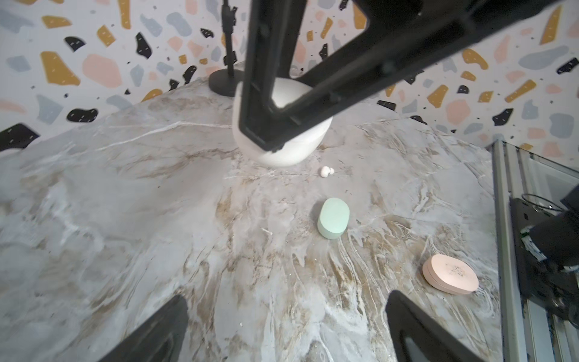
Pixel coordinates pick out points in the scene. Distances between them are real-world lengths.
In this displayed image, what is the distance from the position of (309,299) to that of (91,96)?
525mm

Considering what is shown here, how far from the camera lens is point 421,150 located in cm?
46.1

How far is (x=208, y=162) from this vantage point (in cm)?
36.1

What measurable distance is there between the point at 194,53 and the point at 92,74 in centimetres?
23.1

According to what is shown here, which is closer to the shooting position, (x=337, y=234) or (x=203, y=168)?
(x=337, y=234)

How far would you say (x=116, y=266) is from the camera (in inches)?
9.54

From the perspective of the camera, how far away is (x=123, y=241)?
10.26 inches

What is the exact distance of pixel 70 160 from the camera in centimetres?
32.8

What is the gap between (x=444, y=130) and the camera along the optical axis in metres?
0.58

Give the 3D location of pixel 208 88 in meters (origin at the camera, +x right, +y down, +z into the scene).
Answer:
(-0.196, -0.242, 0.511)

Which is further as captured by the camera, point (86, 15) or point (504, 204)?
point (504, 204)

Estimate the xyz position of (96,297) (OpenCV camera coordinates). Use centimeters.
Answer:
(-20.8, 10.9, 22.1)

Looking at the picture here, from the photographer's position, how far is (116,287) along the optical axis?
0.23 m

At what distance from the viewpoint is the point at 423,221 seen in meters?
0.34

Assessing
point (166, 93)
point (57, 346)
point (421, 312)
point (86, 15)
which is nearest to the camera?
point (421, 312)

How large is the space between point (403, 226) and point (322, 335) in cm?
20.6

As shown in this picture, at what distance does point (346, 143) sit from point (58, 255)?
1.585 ft

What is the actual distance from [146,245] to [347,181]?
32.4 cm

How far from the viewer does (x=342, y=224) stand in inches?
11.27

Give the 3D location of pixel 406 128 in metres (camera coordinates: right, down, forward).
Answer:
(0.304, -0.146, 0.507)

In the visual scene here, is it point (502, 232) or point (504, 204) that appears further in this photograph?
point (504, 204)

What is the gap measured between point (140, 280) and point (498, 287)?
0.48 metres

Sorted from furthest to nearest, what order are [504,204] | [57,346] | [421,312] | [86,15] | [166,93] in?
1. [166,93]
2. [504,204]
3. [86,15]
4. [57,346]
5. [421,312]
